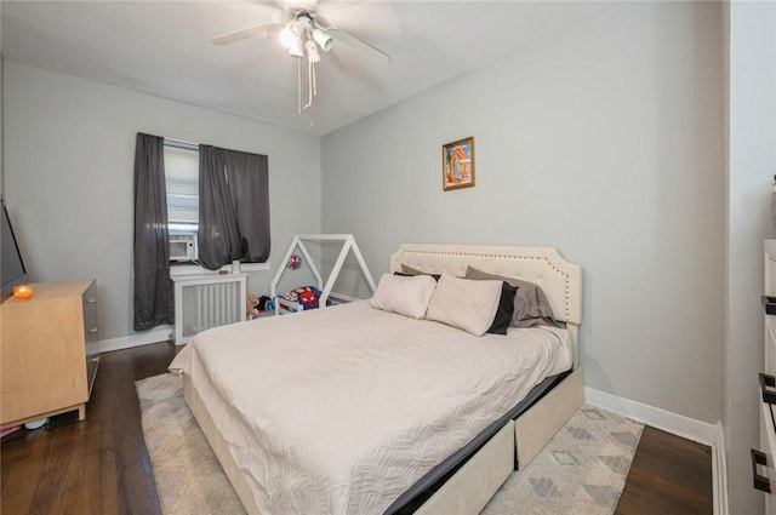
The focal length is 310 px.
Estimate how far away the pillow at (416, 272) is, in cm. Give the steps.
Edge pixels: (401, 268), (439, 279)
Real span ≈ 37.2 cm
Apparent span = √((439 − 401)² + (279 − 268)²) = 40 px
Depth = focal length × real span / apparent span = 310 × 37.2 / 40 = 288.3 cm
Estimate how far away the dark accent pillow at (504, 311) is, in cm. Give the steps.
Edge pixels: (512, 285), (497, 334)
Real span ≈ 33.7 cm
Apparent span = √((512 − 497)² + (334 − 285)²) = 51 px
Depth = focal length × real span / apparent span = 310 × 33.7 / 51 = 204.8 cm
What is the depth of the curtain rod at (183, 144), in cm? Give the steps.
Edge pixels: (164, 141), (198, 147)
Real span ≈ 38.3 cm
Apparent span = √((198 − 164)² + (147 − 141)²) = 35 px
Depth = focal length × real span / apparent span = 310 × 38.3 / 35 = 339.2 cm
